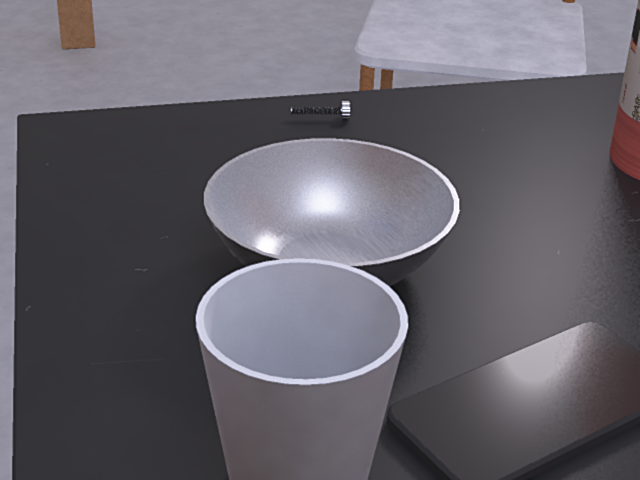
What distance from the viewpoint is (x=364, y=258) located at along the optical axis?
0.641m

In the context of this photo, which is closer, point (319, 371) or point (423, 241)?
point (319, 371)

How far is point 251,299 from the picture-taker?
473 mm

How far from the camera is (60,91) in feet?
9.693

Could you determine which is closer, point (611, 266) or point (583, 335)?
point (583, 335)

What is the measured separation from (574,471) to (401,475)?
3.17 inches

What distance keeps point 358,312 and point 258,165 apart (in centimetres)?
21.1

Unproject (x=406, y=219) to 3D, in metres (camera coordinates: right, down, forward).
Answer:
(0.052, -0.012, 0.654)

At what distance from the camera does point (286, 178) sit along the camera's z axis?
0.672 m

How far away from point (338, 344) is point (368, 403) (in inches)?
2.50

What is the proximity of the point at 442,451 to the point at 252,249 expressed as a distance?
147mm

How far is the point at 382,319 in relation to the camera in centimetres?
46.1

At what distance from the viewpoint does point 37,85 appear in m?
2.983

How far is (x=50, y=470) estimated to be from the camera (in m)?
0.492

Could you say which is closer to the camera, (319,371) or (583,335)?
(319,371)

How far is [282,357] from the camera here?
0.492 metres

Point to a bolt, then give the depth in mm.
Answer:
(326,110), 802 mm

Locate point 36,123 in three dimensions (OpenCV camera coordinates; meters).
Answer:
(-0.206, -0.085, 0.789)
